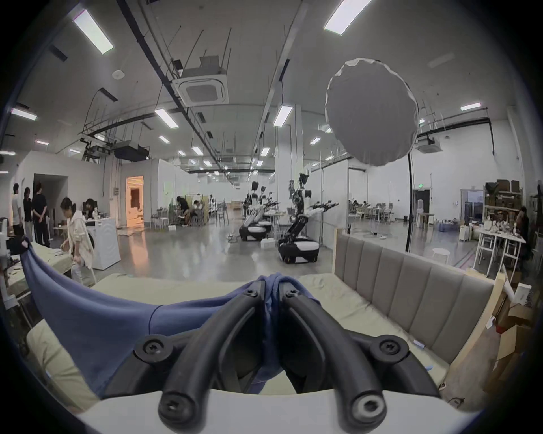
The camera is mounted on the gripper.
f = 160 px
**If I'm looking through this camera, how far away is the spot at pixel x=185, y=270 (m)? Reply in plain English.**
The z-distance from the camera to the spot at pixel x=185, y=270 is 2.31 m.

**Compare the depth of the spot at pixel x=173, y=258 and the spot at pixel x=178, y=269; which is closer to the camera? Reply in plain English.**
Of the spot at pixel x=173, y=258 and the spot at pixel x=178, y=269, the lower depth value goes to the spot at pixel x=178, y=269.

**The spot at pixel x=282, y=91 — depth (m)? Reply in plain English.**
Measured from the camera, the spot at pixel x=282, y=91 is 4.85 m away.

